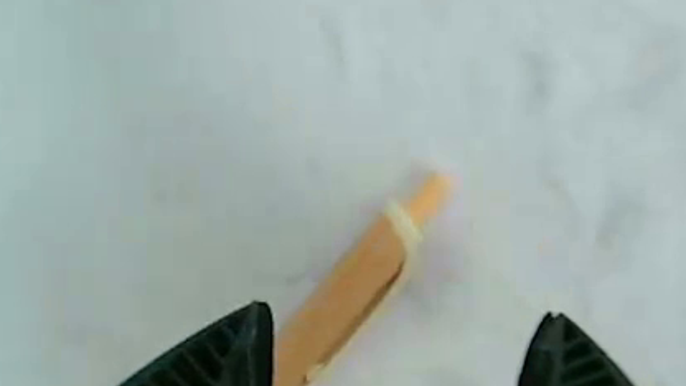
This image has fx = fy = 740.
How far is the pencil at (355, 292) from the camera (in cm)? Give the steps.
Actual size ≈ 1.4 cm
Edges: (330, 271), (375, 309)
Size in pixels = sqrt((375 - 330)^2 + (309 - 271)^2) = 59 px
Distance = focal length * actual size / size in pixels = 740 * 1.4 / 59 = 17.6 cm
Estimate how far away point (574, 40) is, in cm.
15.7
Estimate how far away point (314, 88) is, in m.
0.178
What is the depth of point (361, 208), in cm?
17.3
